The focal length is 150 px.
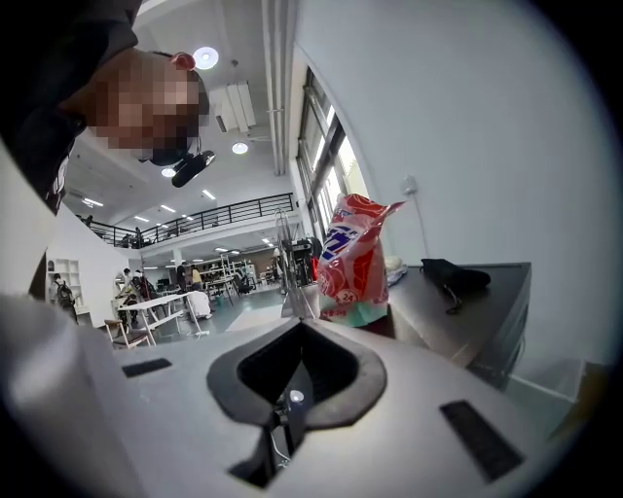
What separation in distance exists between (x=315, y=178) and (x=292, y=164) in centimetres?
249.2

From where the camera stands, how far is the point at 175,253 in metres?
4.758

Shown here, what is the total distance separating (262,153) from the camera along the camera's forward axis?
16.584ft

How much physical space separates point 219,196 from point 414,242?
20.990 ft

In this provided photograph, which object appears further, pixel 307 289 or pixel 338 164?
pixel 338 164

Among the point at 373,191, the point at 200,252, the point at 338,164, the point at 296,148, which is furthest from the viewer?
the point at 200,252

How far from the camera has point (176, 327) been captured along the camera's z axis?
2.321 meters

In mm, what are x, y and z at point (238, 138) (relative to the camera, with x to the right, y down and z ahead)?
(-2244, -3827, 4243)

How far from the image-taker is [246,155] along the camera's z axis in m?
4.898

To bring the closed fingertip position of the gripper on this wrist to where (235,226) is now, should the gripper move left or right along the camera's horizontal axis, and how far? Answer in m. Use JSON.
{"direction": "left", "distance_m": 2.646}

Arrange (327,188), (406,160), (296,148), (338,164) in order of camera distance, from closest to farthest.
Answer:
(406,160)
(338,164)
(327,188)
(296,148)

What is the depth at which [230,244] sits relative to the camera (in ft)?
17.929

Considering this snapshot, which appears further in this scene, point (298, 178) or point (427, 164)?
point (298, 178)

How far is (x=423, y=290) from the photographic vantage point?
0.251 m

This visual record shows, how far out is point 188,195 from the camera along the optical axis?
4.813 meters

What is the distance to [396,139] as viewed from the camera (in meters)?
0.683

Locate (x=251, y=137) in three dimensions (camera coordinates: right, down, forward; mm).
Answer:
(-1775, -3810, 4262)

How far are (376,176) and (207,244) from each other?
595.8 centimetres

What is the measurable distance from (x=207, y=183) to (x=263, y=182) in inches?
87.52

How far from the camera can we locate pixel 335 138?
1948 mm

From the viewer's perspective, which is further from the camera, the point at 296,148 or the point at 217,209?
the point at 217,209

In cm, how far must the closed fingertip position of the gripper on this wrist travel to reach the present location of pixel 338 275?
12.4

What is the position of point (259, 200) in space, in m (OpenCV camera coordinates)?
(-1.798, -1.918, 5.811)

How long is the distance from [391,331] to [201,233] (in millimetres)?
6399

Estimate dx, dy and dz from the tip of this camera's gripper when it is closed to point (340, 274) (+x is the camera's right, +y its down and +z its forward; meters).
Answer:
(0.062, -0.012, 0.106)

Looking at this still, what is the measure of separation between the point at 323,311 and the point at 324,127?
10.072 ft

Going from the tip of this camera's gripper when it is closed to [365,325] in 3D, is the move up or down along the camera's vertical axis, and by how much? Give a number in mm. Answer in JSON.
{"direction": "down", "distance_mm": 64}
